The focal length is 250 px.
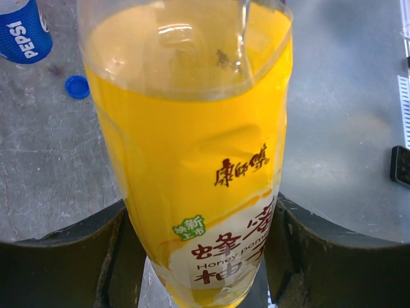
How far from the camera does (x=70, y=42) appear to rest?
14.08 inches

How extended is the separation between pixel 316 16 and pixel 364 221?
0.437m

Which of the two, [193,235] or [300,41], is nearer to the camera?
[193,235]

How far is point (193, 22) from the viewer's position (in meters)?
0.067

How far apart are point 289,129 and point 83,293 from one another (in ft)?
1.437

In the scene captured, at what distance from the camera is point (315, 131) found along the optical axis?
47.5 centimetres

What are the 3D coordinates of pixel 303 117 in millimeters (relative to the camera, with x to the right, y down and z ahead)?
(178, -71, 472)

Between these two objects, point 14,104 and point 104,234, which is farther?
point 14,104

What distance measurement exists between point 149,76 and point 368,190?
1.789 feet

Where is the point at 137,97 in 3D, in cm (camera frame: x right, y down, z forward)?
(-1.8, -1.4, 6.2)

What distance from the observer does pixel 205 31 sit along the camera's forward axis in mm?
66

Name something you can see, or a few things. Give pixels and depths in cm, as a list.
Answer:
- Pepsi bottle [22, 28]: 23.0 cm

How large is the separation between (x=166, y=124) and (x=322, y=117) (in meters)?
0.488

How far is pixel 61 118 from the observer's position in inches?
13.20

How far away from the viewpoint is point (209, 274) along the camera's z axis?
9.3 centimetres

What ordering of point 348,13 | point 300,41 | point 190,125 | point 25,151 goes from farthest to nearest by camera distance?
point 348,13 > point 300,41 > point 25,151 > point 190,125

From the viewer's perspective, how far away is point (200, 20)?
0.066m

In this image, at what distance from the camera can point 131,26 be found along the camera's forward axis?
0.216 feet
